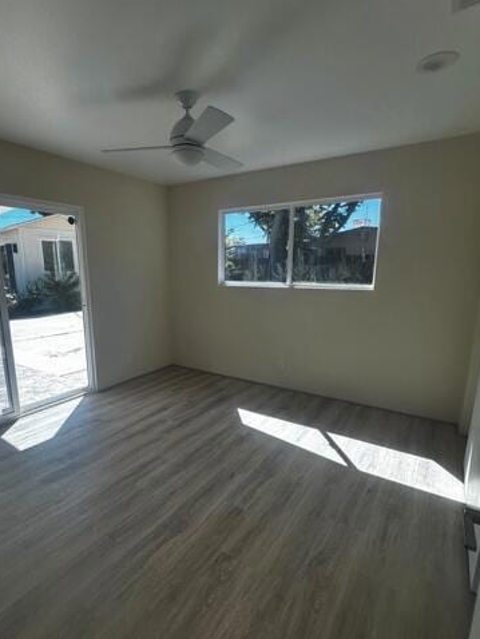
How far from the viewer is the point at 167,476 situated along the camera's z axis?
7.77ft

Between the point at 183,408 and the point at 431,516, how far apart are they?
232cm

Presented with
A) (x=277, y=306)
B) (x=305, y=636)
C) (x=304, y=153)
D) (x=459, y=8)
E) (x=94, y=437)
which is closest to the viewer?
(x=305, y=636)

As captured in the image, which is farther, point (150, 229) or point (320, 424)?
point (150, 229)

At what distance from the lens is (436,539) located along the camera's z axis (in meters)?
1.95

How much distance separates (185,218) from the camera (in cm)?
472

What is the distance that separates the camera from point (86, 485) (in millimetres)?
2203

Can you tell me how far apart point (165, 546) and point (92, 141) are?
3.22m

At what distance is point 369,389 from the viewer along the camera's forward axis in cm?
376

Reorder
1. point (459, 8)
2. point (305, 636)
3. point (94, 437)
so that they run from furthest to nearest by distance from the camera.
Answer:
point (94, 437) > point (459, 8) > point (305, 636)

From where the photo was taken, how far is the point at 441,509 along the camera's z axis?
7.22 feet

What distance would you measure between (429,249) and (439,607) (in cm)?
279

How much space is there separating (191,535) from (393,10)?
2.76 meters

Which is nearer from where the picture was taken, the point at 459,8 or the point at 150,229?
the point at 459,8

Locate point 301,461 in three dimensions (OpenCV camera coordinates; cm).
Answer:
(47, 113, 264)

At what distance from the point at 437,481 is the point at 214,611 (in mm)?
1847

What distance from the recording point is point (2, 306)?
300 centimetres

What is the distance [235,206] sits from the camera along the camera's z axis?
4.33m

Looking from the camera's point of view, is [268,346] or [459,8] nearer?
[459,8]

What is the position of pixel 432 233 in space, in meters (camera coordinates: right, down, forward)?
(1.73, -0.76, 3.36)

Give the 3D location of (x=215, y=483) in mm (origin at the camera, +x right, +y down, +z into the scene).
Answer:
(-180, 1171, 2320)

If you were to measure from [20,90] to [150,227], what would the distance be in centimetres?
246

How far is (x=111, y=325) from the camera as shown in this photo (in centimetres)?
412
